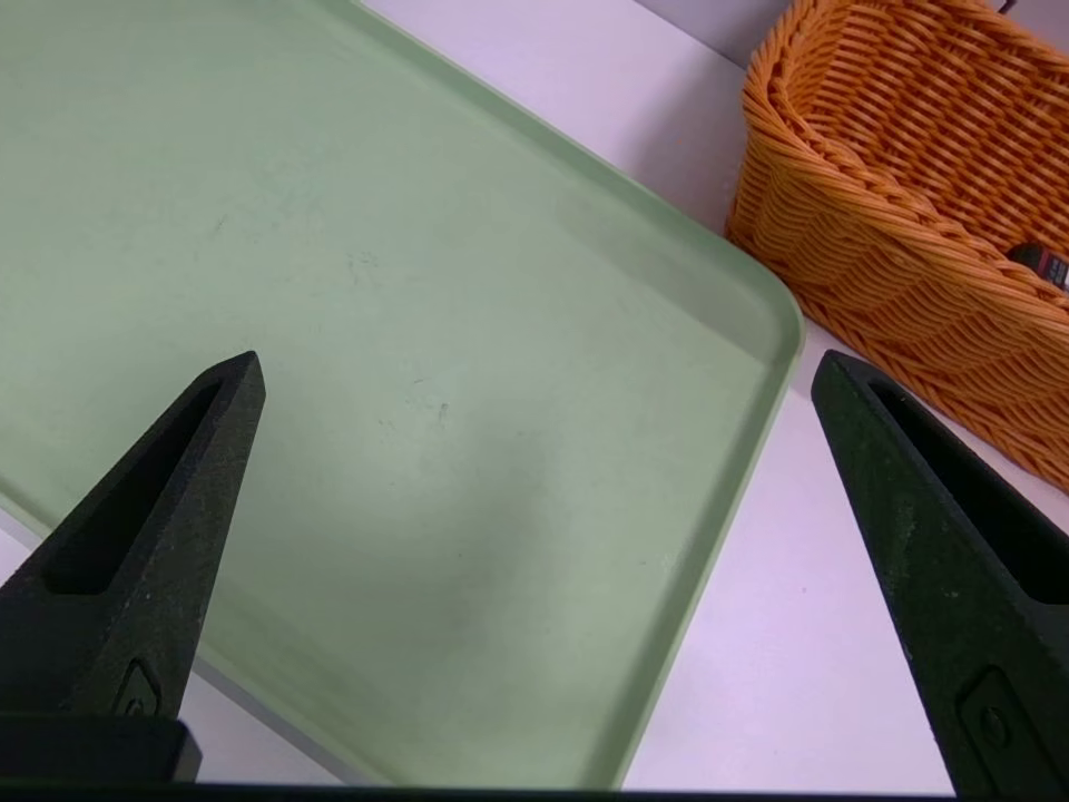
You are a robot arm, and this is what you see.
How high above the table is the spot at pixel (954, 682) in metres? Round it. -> 0.16
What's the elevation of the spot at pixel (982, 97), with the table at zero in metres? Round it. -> 0.06
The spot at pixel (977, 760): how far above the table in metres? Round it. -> 0.16
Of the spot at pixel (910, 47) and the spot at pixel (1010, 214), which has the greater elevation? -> spot at pixel (910, 47)
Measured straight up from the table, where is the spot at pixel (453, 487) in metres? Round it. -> 0.00
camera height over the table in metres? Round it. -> 0.23
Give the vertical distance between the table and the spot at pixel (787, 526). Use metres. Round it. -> 0.00
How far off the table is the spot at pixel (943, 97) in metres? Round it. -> 0.05
